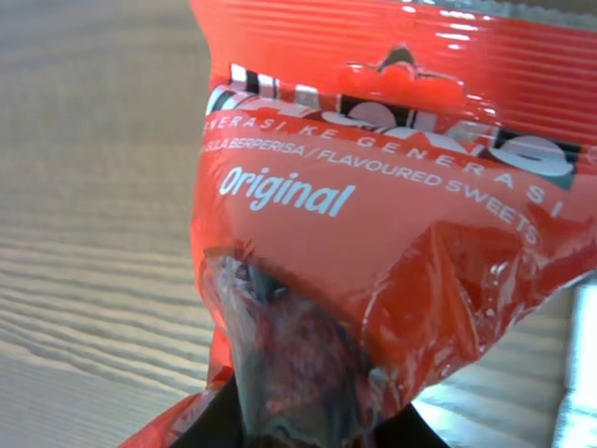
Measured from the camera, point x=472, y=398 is 18.1 cm away.
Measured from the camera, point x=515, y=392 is 17.5 cm away.
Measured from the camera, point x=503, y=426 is 17.7 cm away.
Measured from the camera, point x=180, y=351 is 23.1 cm away.
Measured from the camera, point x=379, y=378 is 7.4 cm away.
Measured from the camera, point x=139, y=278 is 24.0 cm away.
